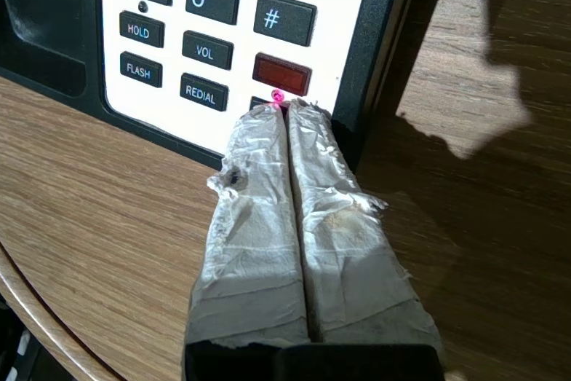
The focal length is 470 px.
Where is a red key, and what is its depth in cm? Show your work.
Position in the image: (283, 74)
Edge pixels: (254, 66), (309, 83)
Apparent size = √((309 − 254)² + (83 − 66)²) = 58 px
Actual size ≈ 1.5 cm
Depth = focal length × actual size / apparent size = 470 × 1.5 / 58 = 12.2 cm
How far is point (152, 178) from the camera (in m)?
0.19
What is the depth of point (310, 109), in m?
0.11
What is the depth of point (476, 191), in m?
0.14
